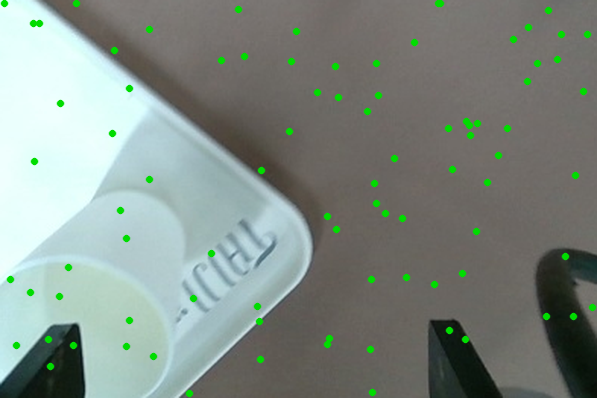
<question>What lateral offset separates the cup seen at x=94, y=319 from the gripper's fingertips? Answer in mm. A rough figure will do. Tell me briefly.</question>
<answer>Estimate: 79 millimetres left.</answer>
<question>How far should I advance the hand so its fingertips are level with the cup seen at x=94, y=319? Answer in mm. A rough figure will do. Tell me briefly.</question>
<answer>Approx. 100 millimetres.</answer>
